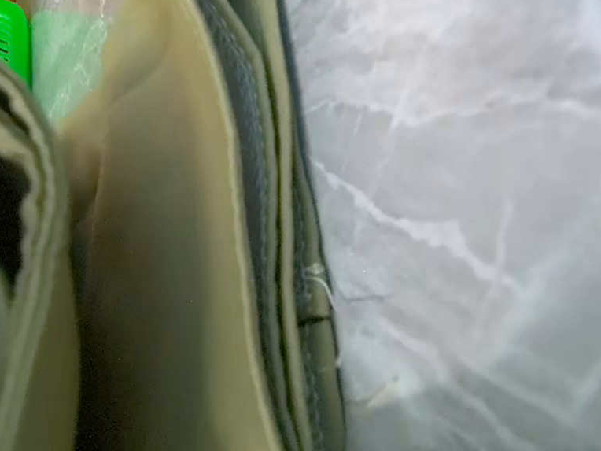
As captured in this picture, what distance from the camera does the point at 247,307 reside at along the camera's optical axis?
0.099 metres

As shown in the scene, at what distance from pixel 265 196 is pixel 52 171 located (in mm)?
40

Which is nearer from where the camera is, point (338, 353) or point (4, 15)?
point (338, 353)

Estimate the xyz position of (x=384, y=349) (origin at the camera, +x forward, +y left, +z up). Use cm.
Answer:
(9.0, -1.4, -2.0)

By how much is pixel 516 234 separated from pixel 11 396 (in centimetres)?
8.6

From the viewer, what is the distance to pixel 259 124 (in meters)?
0.110

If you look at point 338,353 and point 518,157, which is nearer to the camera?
point 518,157

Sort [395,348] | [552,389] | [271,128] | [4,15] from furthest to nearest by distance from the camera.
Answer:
[4,15]
[271,128]
[395,348]
[552,389]

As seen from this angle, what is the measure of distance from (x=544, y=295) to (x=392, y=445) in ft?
0.119

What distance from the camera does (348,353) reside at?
9.7cm

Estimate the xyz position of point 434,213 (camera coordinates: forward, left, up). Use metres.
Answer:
(0.082, -0.021, 0.002)

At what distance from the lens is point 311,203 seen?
10.7cm

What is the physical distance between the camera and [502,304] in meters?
0.072

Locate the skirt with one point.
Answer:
(166,255)

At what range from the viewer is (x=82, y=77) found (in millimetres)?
272

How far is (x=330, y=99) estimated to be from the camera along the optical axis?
104 millimetres

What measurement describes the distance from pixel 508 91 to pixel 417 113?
1.7cm

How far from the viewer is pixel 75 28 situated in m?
0.290
